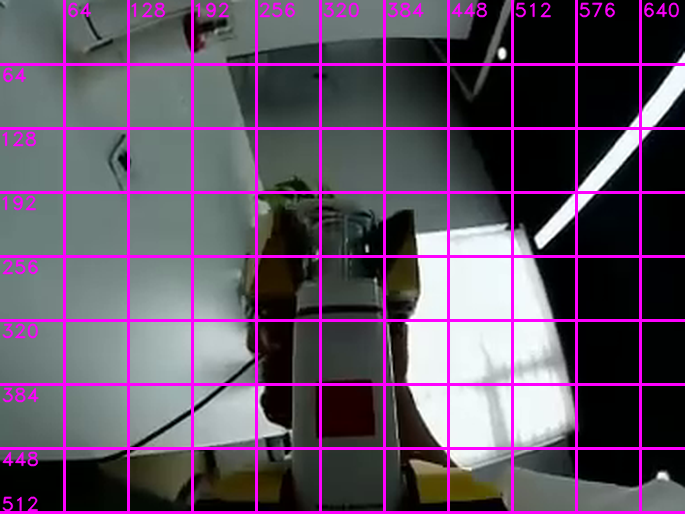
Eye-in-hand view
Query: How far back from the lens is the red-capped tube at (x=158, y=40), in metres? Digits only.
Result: 0.28
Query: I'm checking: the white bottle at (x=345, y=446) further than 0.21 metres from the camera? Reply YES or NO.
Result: NO
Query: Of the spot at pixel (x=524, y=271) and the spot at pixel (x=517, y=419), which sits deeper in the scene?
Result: spot at pixel (x=524, y=271)
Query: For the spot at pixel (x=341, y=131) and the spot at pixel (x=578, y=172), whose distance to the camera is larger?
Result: spot at pixel (x=341, y=131)
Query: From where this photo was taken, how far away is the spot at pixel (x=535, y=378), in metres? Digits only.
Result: 2.48
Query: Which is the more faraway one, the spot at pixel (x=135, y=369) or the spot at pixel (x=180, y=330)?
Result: spot at pixel (x=180, y=330)
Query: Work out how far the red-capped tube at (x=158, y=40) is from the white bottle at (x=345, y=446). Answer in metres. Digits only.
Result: 0.36
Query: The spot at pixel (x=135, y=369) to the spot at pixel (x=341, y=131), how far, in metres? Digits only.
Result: 3.01
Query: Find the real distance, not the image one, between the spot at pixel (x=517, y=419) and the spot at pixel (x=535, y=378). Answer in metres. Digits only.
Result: 0.34
